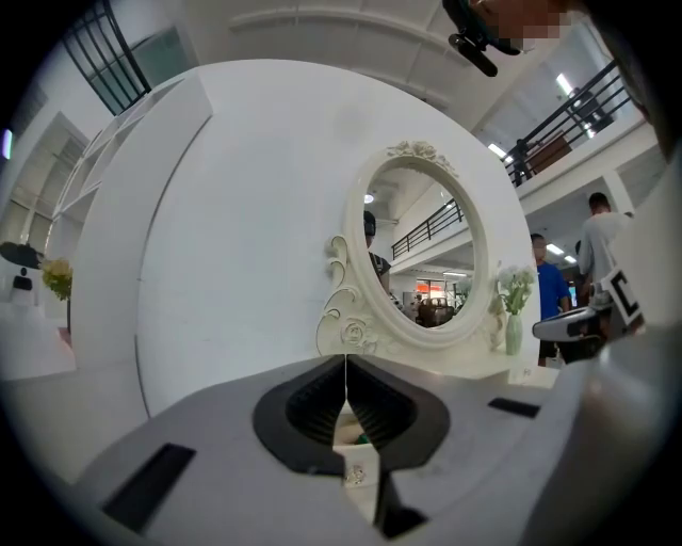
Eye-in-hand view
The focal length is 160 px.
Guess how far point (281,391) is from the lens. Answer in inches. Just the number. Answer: 2.3
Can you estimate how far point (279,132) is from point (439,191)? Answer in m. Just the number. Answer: 0.647
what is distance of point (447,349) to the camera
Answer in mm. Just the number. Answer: 378
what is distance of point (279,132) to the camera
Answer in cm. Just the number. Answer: 46.1
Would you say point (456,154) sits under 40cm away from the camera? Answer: no
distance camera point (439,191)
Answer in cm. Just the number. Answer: 52.8
